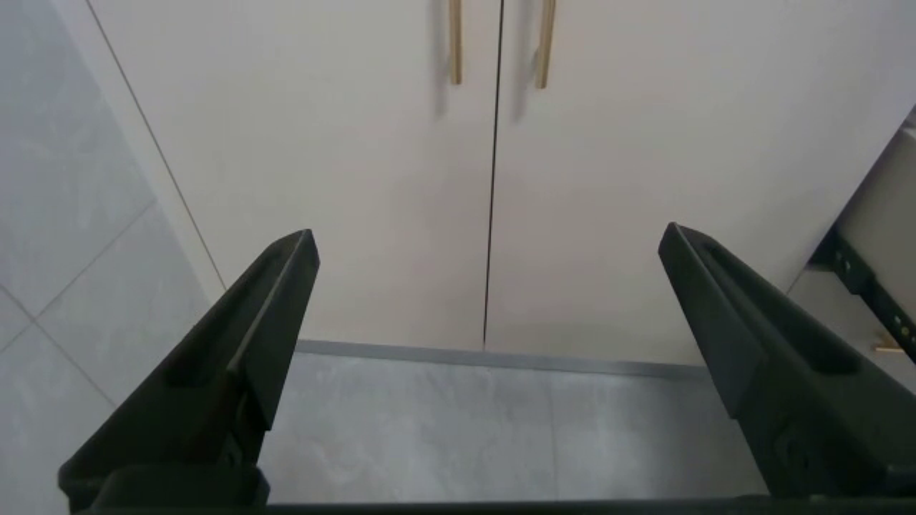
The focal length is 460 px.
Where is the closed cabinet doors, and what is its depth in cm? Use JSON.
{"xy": [643, 170], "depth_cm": 53.3}
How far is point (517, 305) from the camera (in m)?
0.710
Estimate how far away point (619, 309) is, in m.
0.702
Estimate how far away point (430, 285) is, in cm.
69.0
